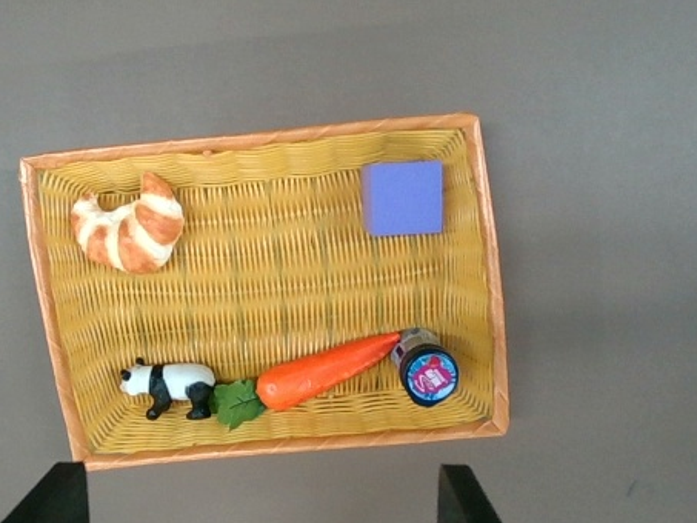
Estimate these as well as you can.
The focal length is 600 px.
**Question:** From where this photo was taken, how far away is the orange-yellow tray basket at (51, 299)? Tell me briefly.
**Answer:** Estimated at 50.4 cm.

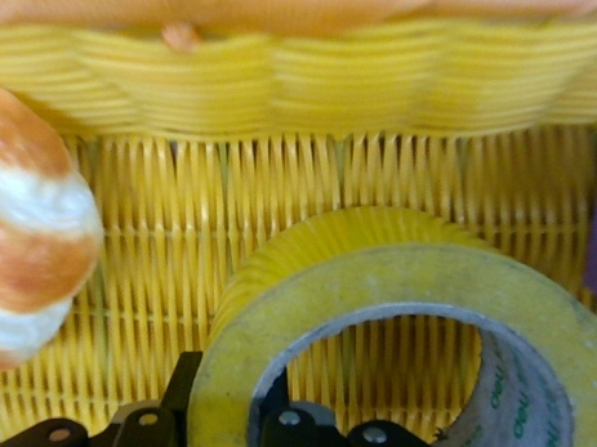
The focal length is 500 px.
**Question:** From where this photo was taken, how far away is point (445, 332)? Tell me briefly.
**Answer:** Estimated at 19.1 cm.

